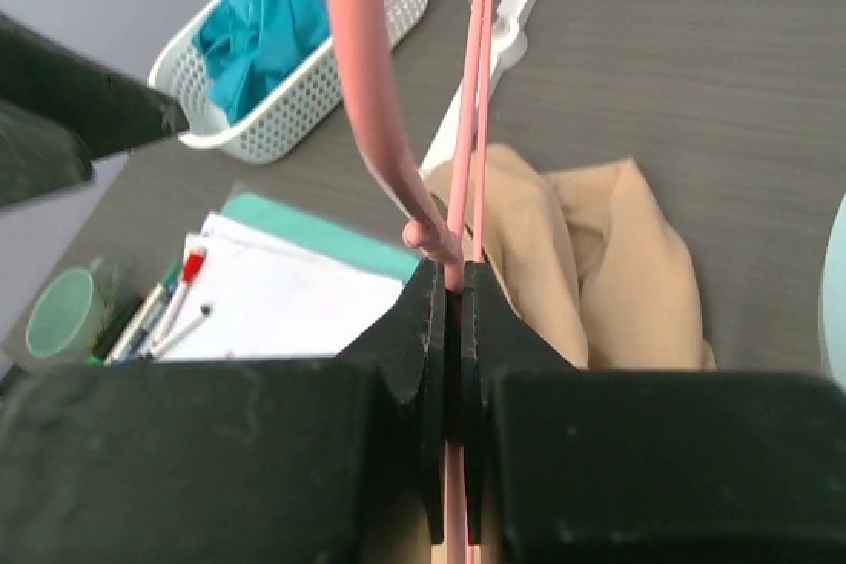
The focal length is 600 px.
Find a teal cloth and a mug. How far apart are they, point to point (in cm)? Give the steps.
Teal cloth: pixel (267, 23), depth ≈ 62.1 cm
Mug: pixel (69, 315), depth ≈ 64.7 cm
Gap in the image plane ≈ 38.2 cm
Depth gap = 64.7 - 62.1 = 2.6 cm
Straight-line distance = sqrt(gap in the image plane^2 + depth gap^2) = sqrt(38.2^2 + 2.6^2) = 38.3 cm
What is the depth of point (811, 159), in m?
0.465
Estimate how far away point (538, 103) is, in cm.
59.5
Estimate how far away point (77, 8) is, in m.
0.750
